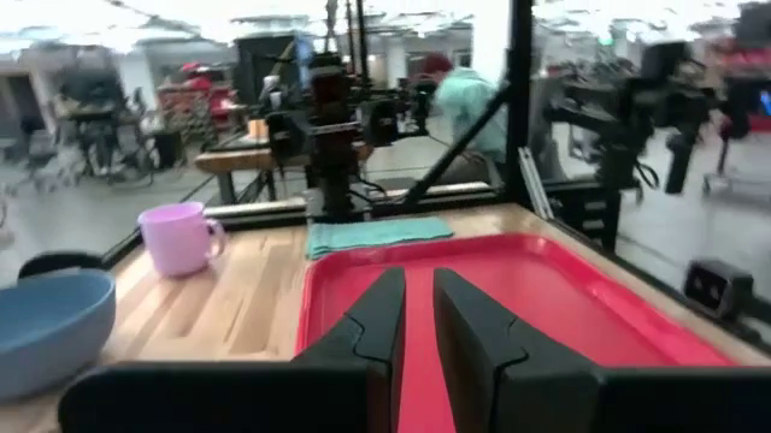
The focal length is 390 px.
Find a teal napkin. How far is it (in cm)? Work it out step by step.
Position in the image: (333, 238)
Endpoints: (308, 242), (442, 220)
Size in pixels = √((442 - 308)² + (242 - 220)²) = 136 px
Real size ≈ 24.2 cm
Distance from the camera = focal length · real size / size in pixels = 390 · 24.2 / 136 = 69.4 cm
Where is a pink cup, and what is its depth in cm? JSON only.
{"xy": [175, 227], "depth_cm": 54.9}
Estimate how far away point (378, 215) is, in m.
0.780
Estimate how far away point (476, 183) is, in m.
0.878
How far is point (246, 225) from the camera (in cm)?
74.7
